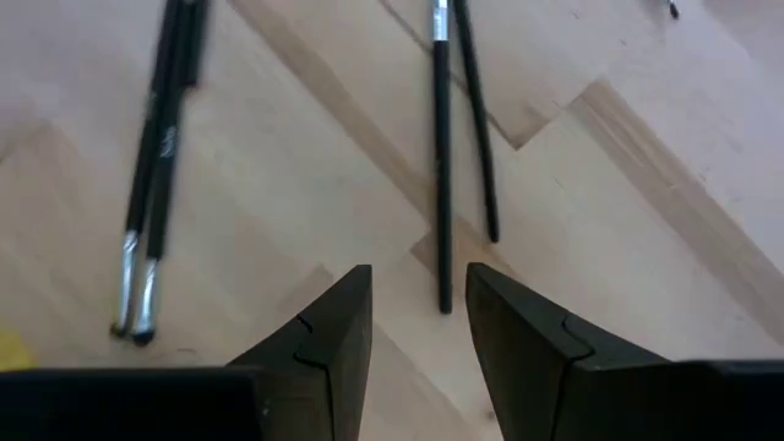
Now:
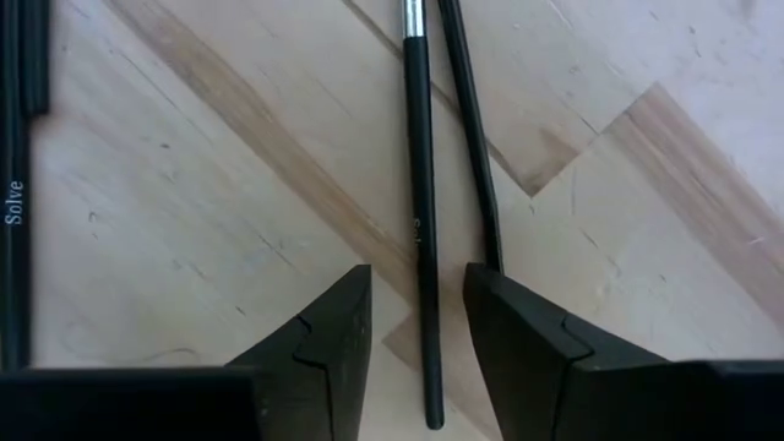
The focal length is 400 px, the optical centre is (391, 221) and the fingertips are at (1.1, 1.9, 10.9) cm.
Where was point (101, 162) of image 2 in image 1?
[225, 118]
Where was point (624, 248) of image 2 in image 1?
[581, 189]
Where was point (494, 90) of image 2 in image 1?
[491, 77]
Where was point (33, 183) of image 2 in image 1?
[180, 131]
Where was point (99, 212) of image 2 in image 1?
[222, 153]
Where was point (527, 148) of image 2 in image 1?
[513, 117]
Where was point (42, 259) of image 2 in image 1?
[179, 184]
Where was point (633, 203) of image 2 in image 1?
[587, 158]
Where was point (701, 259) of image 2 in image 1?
[636, 199]
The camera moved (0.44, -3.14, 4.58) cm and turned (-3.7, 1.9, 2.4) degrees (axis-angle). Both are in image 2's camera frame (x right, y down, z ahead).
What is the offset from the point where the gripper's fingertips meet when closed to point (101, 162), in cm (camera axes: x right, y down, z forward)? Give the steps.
Same point in image 1: (225, 118)
Lens distortion: small
Corrected for the turn = (225, 118) rotated by (3.7, -1.9, -2.4) degrees = (201, 96)
Disparity in x = 201 − 101 = 100 px
Pixels from centre = 201 − 391 = -190 px
Depth = (focal length × move right − pixels from centre × move ahead) ÷ disparity = (400 × 0.44 − (-190) × 4.58) ÷ 100 = (176 − (-870.2)) ÷ 100 = 1046.2 ÷ 100 = 10.5 cm
Right of the camera = (x − centre x) × depth ÷ focal length = (101 − 391) × 10.5 ÷ 400 = -7.6 cm
Down from the camera = (y − centre y) × depth ÷ focal length = (162 − 221) × 10.5 ÷ 400 = -1.5 cm
From the fingertips = (right, down, depth) − fingertips = (-7.6, -1.5, 10.5) − (1.1, 1.9, 10.9) = (-8.7, -3.4, -0.4) cm
Between the fingers? no
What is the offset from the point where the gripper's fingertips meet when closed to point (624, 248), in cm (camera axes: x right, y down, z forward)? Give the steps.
Same point in image 1: (581, 189)
Lens distortion: small
Corrected for the turn = (581, 189) rotated by (3.7, -1.9, -2.4) degrees = (564, 156)
Disparity in y = 156 − 248 = -92 px
Pixels from centre = 156 − 221 = -65 px
Depth = (focal length × move down − pixels from centre × move ahead) ÷ disparity = (400 × (-3.14) − (-65) × 4.58) ÷ (-92) = (-1256 − (-297.7)) ÷ (-92) = -958.3 ÷ (-92) = 10.4 cm
Right of the camera = (x − centre x) × depth ÷ focal length = (624 − 391) × 10.4 ÷ 400 = 6.1 cm
Down from the camera = (y − centre y) × depth ÷ focal length = (248 − 221) × 10.4 ÷ 400 = 0.7 cm
From the fingertips = (right, down, depth) − fingertips = (6.1, 0.7, 10.4) − (1.1, 1.9, 10.9) = (5.0, -1.2, -0.5) cm
Between the fingers? no
